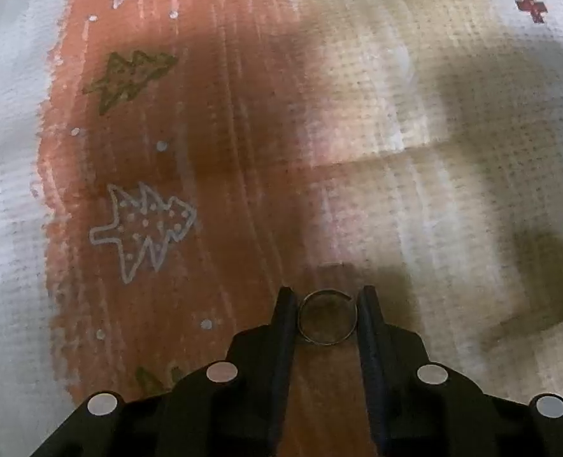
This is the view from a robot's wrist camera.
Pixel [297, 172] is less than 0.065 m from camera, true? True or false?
False.
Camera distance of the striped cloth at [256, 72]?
Approximately 0.142 m.
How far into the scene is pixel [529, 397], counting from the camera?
Approximately 0.116 m.
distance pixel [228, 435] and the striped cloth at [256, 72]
Approximately 0.125 m.
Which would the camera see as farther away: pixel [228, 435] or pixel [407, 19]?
Pixel [407, 19].
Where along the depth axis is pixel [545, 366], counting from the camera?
Approximately 0.117 m.
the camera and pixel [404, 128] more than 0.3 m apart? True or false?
False.
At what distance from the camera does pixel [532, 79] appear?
Approximately 0.135 m.
